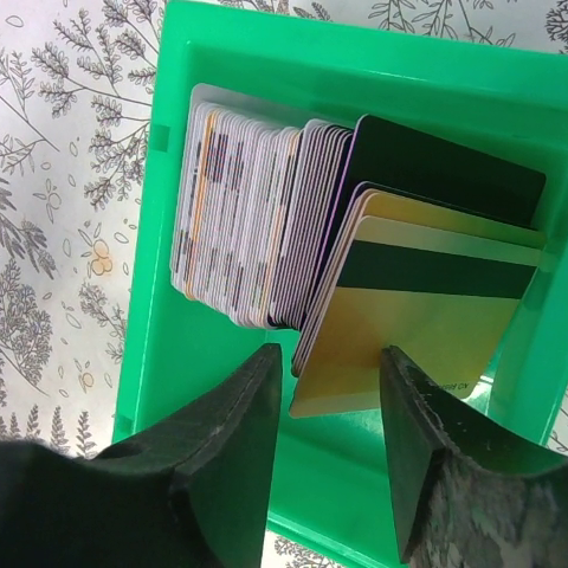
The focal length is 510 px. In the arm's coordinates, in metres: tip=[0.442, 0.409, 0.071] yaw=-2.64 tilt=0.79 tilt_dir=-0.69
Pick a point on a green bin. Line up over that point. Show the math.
Green bin: at (562, 113)
Where the gripper would land: (329, 352)
Error right in the image ≈ 0.057 m
Error up in the image ≈ 0.060 m
Image right, in the arm's axes = (cos(yaw), sin(yaw)) = (cos(-2.64), sin(-2.64)) = (-0.877, -0.481)
Image up, in the arm's axes = (-sin(yaw), cos(yaw)) = (0.481, -0.877)
Move = error right × image right + error up × image up = 0.057 × (-0.877, -0.481) + 0.060 × (0.481, -0.877) = (-0.021, -0.080) m
Goal = tip + move = (0.442, 0.409) + (-0.021, -0.080) = (0.421, 0.329) m
Length of the move = √((-0.021)² + (-0.080)²) = 0.083 m
Lined up before the move (within 0.02 m)? 0.083 ≥ 0.02, so no
